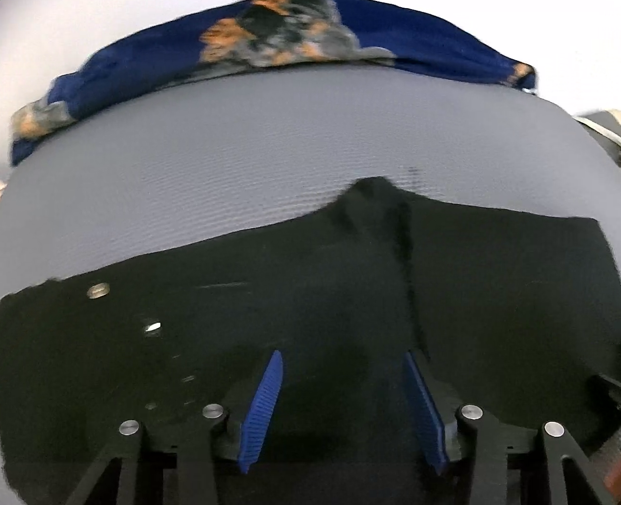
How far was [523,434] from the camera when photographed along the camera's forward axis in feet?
0.169

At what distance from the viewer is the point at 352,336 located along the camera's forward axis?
0.153 meters

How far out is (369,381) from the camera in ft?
0.451

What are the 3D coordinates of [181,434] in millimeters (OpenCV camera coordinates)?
(-35, 46, 61)

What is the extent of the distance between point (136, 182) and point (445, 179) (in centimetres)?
28.5

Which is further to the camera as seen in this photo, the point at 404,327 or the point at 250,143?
the point at 250,143

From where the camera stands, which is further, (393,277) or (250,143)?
(250,143)

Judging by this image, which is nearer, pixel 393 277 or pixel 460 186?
pixel 393 277

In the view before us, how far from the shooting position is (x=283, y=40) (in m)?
0.342

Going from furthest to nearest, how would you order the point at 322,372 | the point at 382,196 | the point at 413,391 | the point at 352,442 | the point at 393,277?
the point at 382,196 → the point at 393,277 → the point at 322,372 → the point at 352,442 → the point at 413,391

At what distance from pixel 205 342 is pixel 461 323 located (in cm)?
15.0

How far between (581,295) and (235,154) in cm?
33.1

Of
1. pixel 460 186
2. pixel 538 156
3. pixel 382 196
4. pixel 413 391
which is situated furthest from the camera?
pixel 538 156

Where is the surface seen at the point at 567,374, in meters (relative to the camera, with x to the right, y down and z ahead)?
(0.175, 0.080, 0.130)

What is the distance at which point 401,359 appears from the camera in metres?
0.145

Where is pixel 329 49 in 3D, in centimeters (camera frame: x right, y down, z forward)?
(1.9, -29.5, 35.5)

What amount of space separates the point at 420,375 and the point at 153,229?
0.677ft

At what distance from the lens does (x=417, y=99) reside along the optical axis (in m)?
0.334

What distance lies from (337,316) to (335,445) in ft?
0.229

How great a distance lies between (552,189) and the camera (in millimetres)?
248

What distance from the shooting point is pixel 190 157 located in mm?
255

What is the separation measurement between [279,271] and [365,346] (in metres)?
0.067

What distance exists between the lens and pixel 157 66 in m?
0.322
